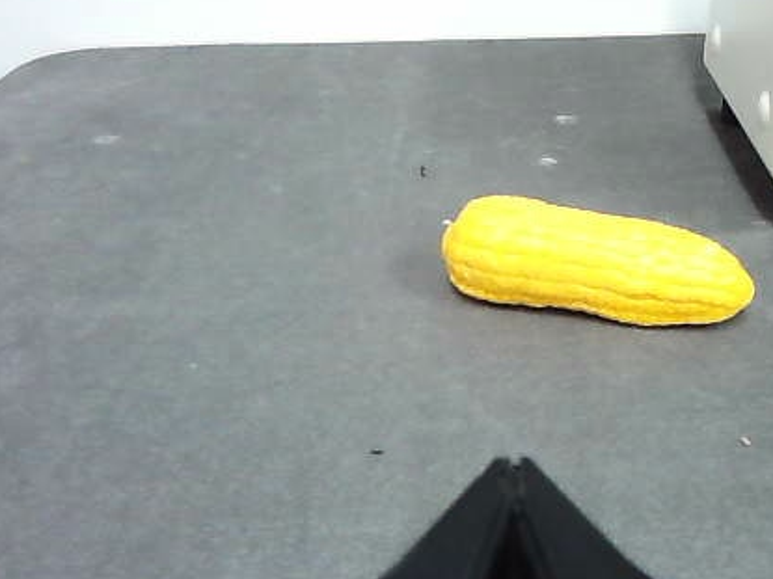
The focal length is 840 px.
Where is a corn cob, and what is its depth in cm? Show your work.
Pixel: (596, 261)
Endpoints: (443, 239), (755, 289)
Span in pixels = sqrt((755 - 443)**2 + (289 - 239)**2) = 316 px
Actual span ~ 13.6 cm
Distance = focal length * actual span / span in pixels = 840 * 13.6 / 316 = 36.2 cm
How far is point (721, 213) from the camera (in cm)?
45.2
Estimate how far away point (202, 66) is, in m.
0.674
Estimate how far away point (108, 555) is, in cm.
26.6
